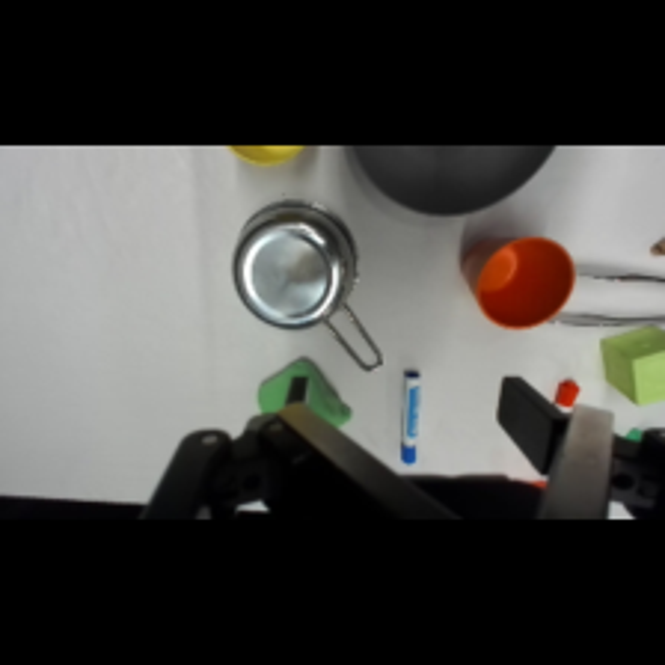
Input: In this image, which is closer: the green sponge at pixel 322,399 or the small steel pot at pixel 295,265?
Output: Pretty sure it's the small steel pot.
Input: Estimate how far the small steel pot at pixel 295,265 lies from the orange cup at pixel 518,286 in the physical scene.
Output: They're about 0.220 metres apart.
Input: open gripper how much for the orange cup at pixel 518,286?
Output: Somewhere near 0.083 metres.
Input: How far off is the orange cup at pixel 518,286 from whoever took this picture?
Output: It's roughly 0.356 metres from the lens.
